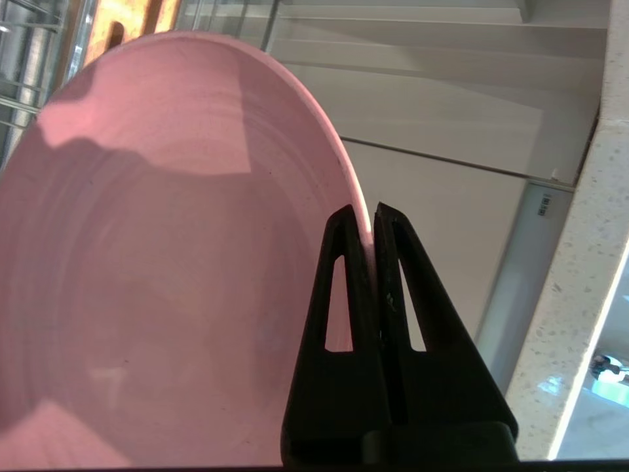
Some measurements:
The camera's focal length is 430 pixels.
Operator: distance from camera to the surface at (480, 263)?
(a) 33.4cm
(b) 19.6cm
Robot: (a)
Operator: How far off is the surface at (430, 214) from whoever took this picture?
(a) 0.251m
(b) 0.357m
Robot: (b)
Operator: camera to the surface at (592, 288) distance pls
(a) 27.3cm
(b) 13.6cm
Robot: (a)
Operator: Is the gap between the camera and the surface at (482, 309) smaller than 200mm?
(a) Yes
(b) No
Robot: (b)
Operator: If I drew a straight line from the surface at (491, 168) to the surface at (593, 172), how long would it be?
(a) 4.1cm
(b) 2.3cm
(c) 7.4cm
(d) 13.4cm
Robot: (c)
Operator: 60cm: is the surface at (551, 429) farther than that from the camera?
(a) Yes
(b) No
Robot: (b)
